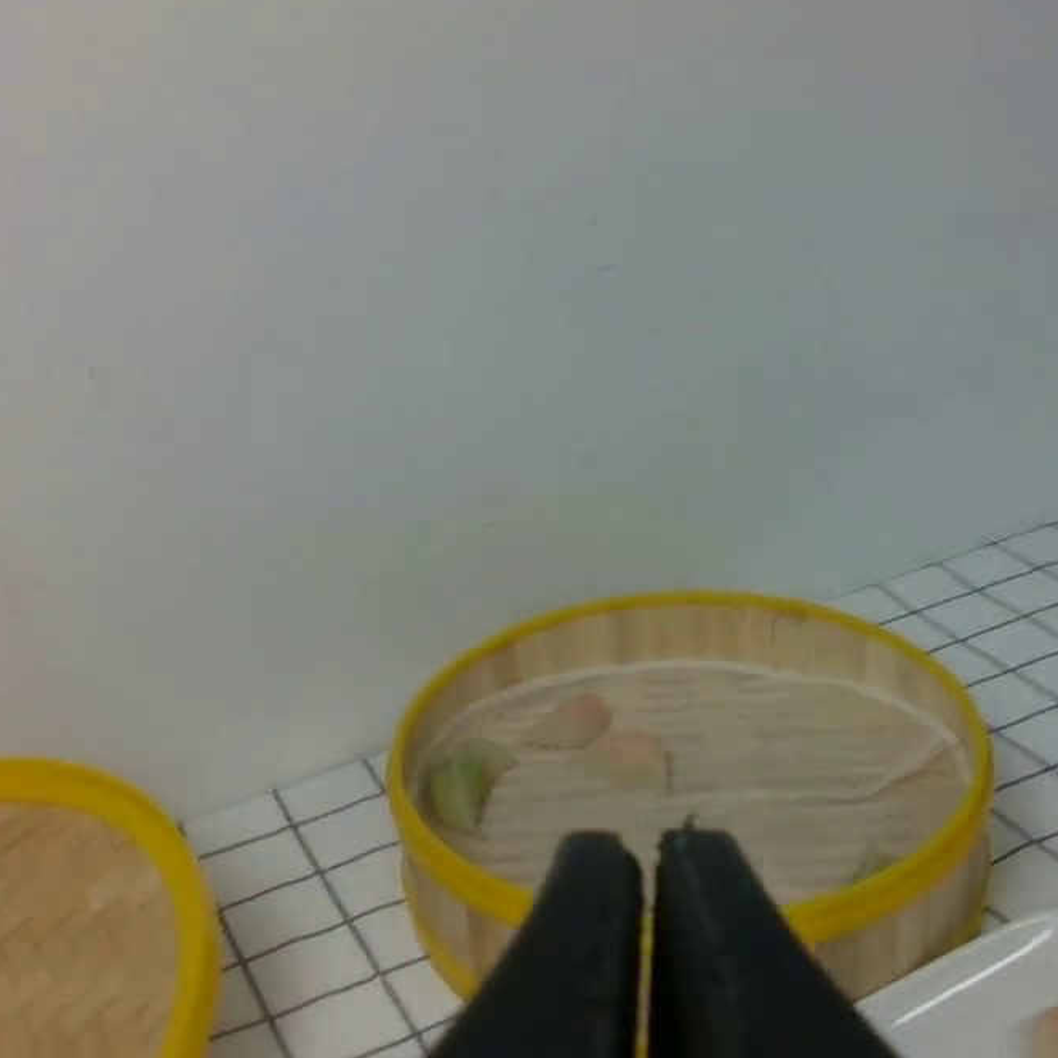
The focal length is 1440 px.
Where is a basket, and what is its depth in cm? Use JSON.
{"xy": [690, 605], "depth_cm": 73.3}
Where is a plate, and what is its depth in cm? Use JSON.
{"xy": [1026, 957], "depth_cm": 56.1}
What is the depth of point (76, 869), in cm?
57.9
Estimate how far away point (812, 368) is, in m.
0.793
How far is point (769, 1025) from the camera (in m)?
0.084
